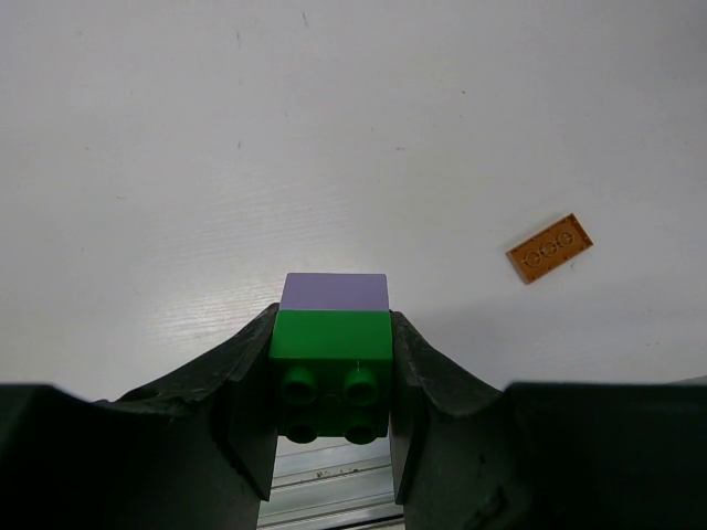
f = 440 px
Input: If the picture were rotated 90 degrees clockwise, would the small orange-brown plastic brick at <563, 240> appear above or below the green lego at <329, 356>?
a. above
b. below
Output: b
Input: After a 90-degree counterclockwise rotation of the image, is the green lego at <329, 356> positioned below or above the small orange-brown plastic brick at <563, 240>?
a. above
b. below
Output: b
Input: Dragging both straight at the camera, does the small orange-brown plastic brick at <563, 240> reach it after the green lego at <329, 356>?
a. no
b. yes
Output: b
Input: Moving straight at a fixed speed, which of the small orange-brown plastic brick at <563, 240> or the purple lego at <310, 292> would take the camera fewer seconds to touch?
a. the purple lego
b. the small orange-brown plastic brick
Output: a
